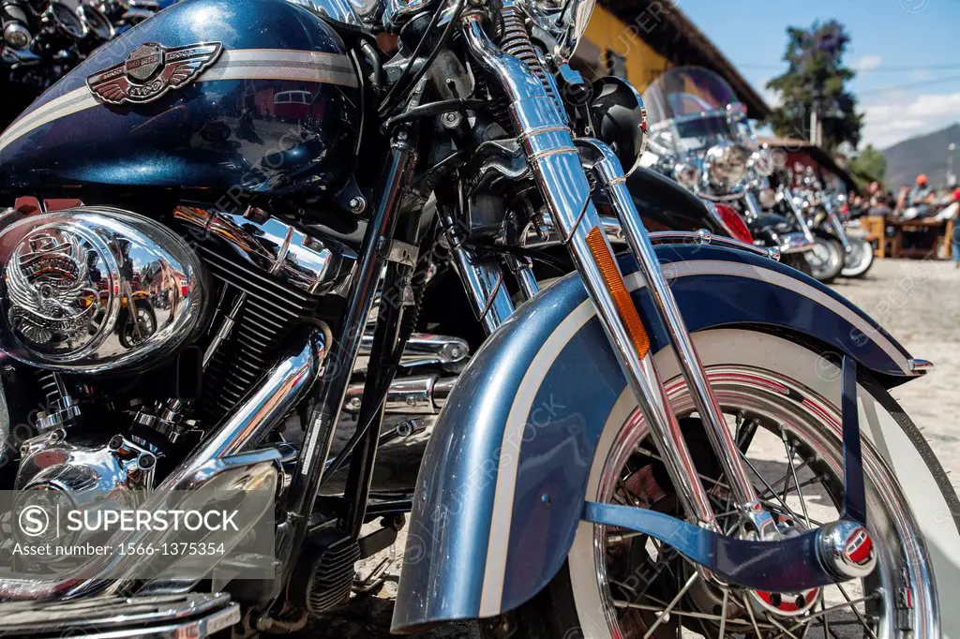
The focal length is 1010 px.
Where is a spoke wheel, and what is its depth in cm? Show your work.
Location: (785, 490)
Endpoints: (594, 527), (908, 513)
Span in the image = √((908 − 594)² + (527 − 513)²) = 314 px
True span ≈ 32.5 cm
Depth = focal length × true span / span in the image = 1010 × 32.5 / 314 = 104.5 cm
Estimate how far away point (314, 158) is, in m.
1.05
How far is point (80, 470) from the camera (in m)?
1.02
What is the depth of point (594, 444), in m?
0.91
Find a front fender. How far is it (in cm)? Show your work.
Location: (562, 417)
Endpoints: (393, 621), (788, 268)
Span in the image = √((788 − 393)² + (621 − 268)²) = 530 px
True span ≈ 47.0 cm
Depth = focal length × true span / span in the image = 1010 × 47.0 / 530 = 89.6 cm
